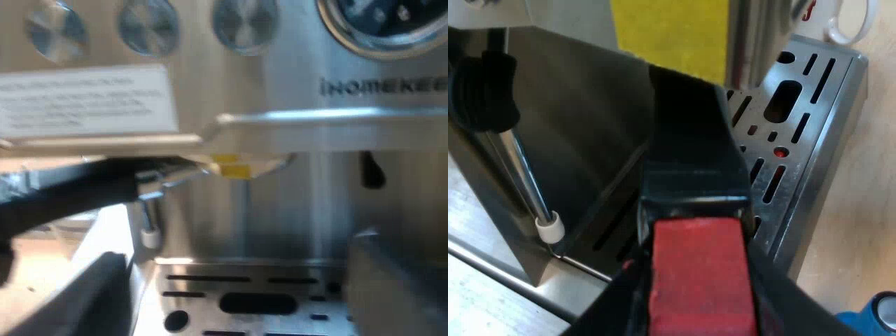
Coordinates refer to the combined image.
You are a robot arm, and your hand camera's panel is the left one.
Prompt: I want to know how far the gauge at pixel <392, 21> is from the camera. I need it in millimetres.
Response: around 129 millimetres

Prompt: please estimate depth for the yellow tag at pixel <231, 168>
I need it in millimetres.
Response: around 199 millimetres

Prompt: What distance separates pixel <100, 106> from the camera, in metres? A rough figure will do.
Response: around 0.15 metres

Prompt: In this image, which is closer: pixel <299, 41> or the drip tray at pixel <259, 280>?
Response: pixel <299, 41>

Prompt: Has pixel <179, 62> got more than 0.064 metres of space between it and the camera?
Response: yes

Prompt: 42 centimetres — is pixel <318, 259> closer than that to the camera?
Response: yes

